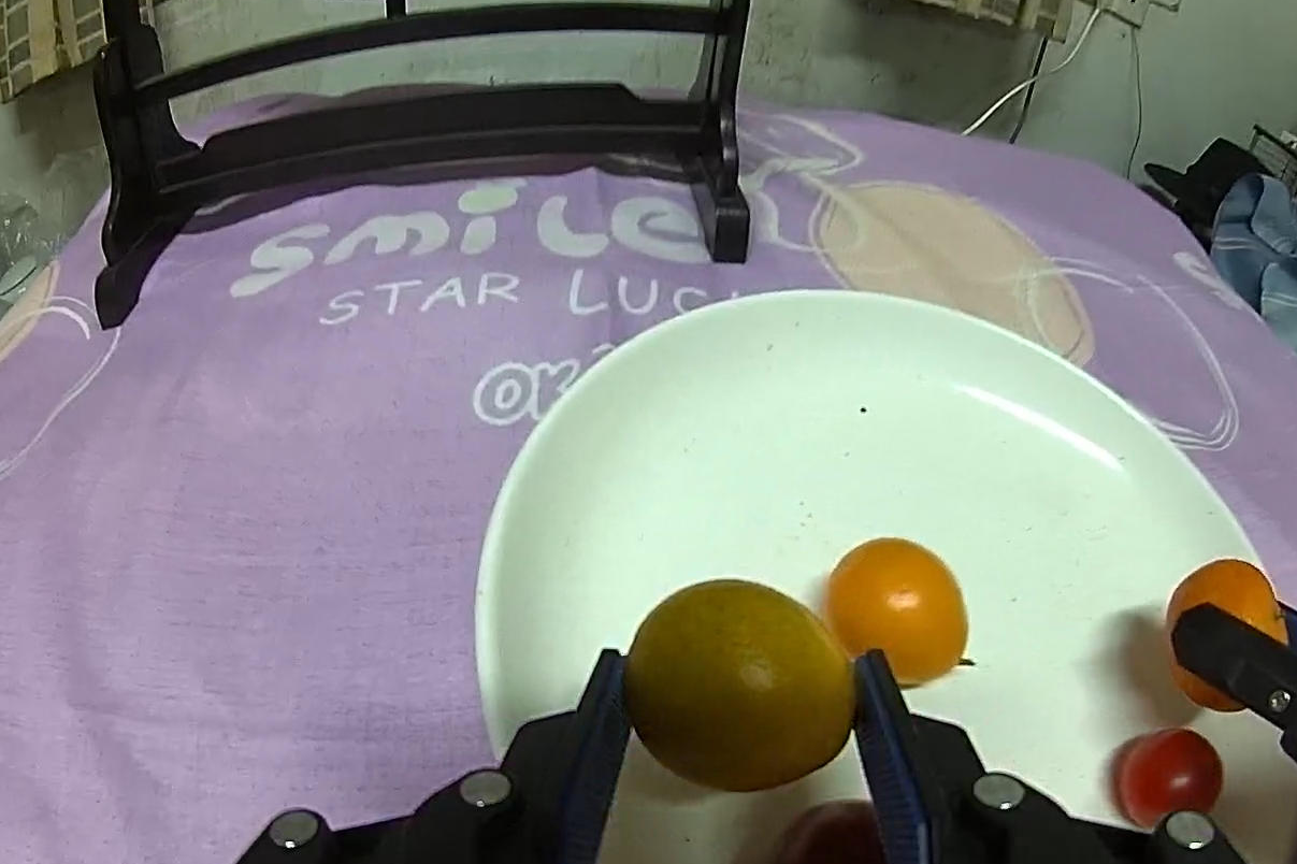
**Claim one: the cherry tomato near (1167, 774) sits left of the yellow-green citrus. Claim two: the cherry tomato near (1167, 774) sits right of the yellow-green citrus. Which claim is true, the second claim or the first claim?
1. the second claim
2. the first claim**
1. the second claim

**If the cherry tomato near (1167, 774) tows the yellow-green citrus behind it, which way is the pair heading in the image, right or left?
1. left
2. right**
2. right

